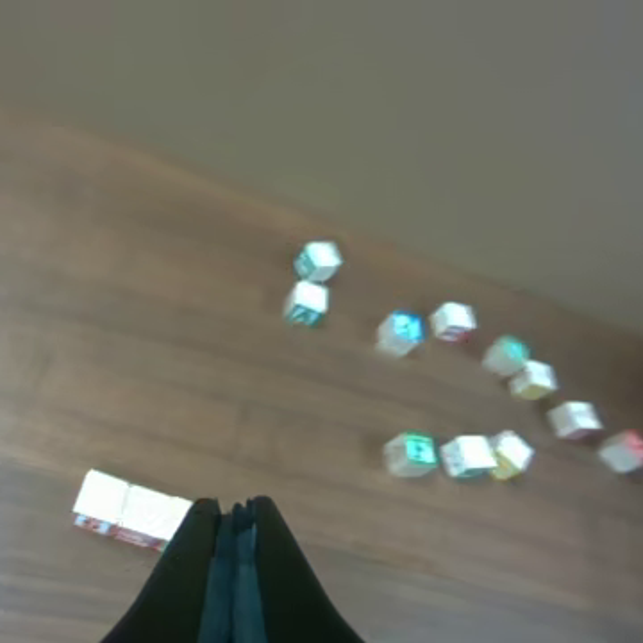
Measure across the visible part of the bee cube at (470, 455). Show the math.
Actual size ≈ 4.7 cm
Endpoints: (443, 464), (492, 448)
Size in pixels = √((492 − 443)² + (464 − 448)²) = 52 px
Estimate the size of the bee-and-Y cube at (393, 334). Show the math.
Actual size ≈ 4.6 cm
Endpoints: (377, 334), (424, 334)
Size in pixels = 424 − 377 = 47 px
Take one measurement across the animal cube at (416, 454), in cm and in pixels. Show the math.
Actual size ≈ 4.3 cm
Endpoints: (384, 454), (434, 454)
Size in pixels = 434 − 384 = 50 px
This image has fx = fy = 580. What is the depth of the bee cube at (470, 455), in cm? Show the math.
Distance = focal length × actual size / size in pixels = 580 × 4.7 / 52 = 52.4 cm
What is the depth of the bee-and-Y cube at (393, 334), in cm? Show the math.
Distance = focal length × actual size / size in pixels = 580 × 4.6 / 47 = 56.8 cm
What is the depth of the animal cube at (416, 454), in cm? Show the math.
Distance = focal length × actual size / size in pixels = 580 × 4.3 / 50 = 49.9 cm
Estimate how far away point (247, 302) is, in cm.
57.3
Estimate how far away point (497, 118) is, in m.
0.568
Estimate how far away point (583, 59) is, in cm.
51.5
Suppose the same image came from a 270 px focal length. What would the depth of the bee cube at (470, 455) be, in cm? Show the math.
Distance = focal length × actual size / size in pixels = 270 × 4.7 / 52 = 24.4 cm
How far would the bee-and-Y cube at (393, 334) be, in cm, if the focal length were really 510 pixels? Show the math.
Distance = focal length × actual size / size in pixels = 510 × 4.6 / 47 = 49.9 cm
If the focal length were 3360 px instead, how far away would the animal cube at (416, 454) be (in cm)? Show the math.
Distance = focal length × actual size / size in pixels = 3360 × 4.3 / 50 = 289.0 cm
